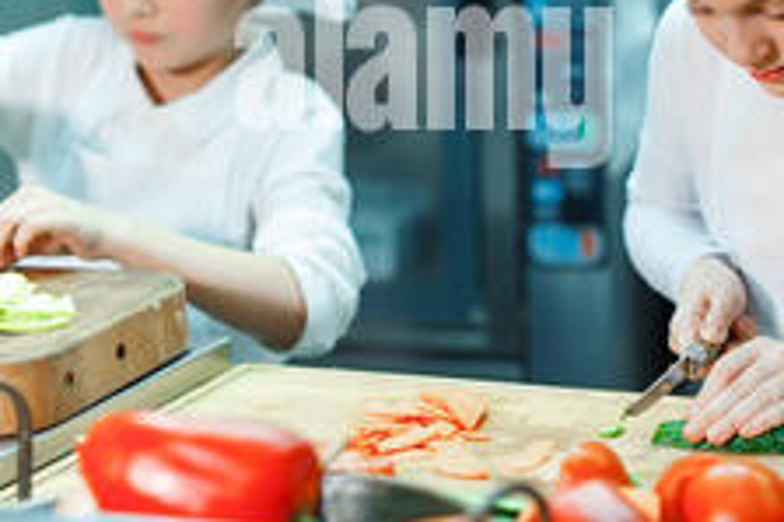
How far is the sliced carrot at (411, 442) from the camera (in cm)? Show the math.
Edge pixels: (375, 445), (457, 433)
True span ≈ 6.2 cm
Span in pixels = √((457 - 375)² + (445 - 433)²) = 83 px
Focal length ≈ 1850 px
Distance = focal length × true span / span in pixels = 1850 × 6.2 / 83 = 138.2 cm
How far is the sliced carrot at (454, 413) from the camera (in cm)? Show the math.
Edge pixels: (421, 402), (488, 408)
True span ≈ 5.3 cm
Span in pixels = √((488 - 421)² + (408 - 402)²) = 67 px
Distance = focal length × true span / span in pixels = 1850 × 5.3 / 67 = 146.3 cm
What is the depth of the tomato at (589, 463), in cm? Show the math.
Edge pixels: (556, 477), (631, 480)
True span ≈ 4.7 cm
Span in pixels = √((631 - 556)² + (480 - 477)²) = 75 px
Distance = focal length × true span / span in pixels = 1850 × 4.7 / 75 = 115.9 cm
